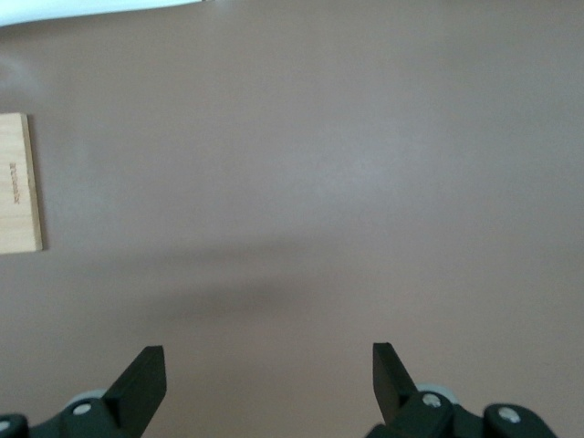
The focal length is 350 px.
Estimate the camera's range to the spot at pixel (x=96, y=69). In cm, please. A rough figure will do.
~61 cm

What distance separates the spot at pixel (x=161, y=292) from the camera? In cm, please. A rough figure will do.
~62 cm

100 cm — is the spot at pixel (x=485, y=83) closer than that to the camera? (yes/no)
Yes

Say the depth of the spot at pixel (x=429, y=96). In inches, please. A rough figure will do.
~24 in

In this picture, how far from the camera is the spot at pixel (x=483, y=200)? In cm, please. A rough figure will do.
~60 cm

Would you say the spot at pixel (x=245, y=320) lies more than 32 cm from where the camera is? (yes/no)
Yes

